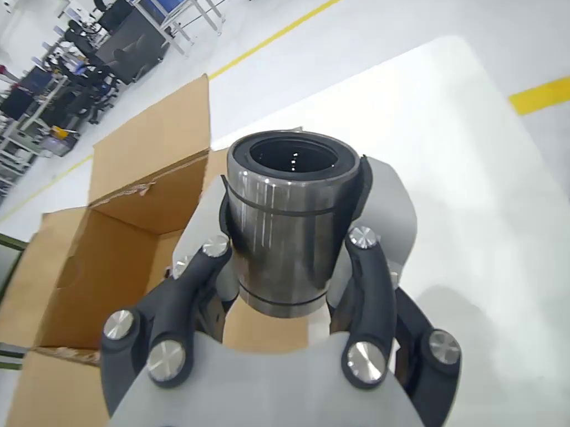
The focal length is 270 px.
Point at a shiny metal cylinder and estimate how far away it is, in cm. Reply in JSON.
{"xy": [291, 184], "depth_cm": 8.5}
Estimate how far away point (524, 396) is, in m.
0.197
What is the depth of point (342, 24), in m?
1.741
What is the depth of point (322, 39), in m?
1.799
